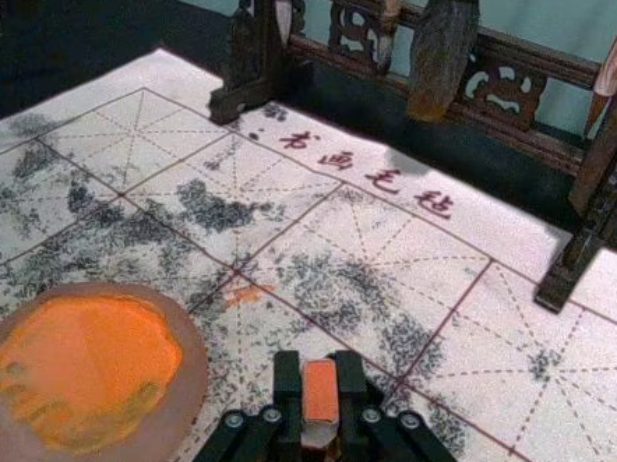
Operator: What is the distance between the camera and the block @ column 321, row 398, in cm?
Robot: I'd say 15.5 centimetres.
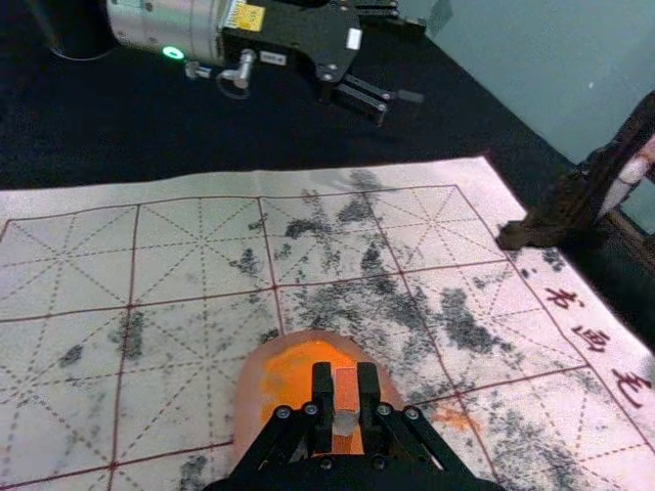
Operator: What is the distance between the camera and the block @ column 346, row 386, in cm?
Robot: I'd say 14.7 centimetres.
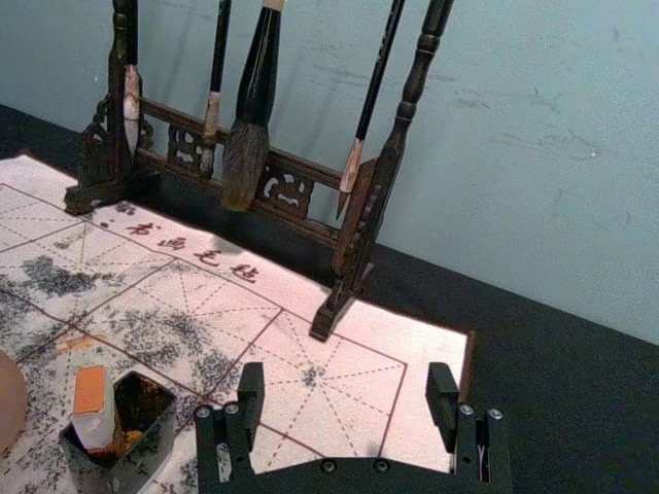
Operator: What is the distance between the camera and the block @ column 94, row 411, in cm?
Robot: I'd say 13.2 centimetres.
